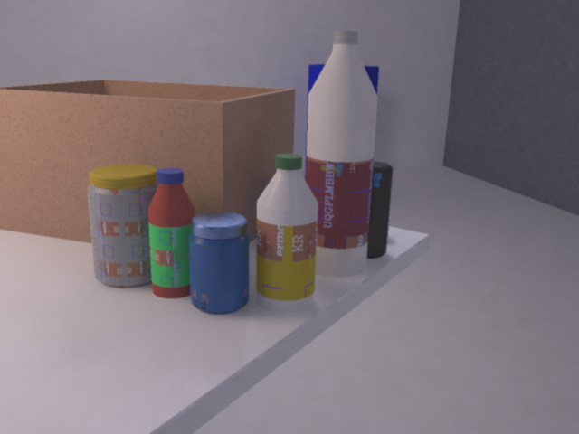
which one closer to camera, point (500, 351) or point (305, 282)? point (305, 282)
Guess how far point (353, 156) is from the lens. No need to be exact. 0.70 m
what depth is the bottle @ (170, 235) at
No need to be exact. 0.65 m
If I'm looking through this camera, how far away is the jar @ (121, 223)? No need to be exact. 0.67 m
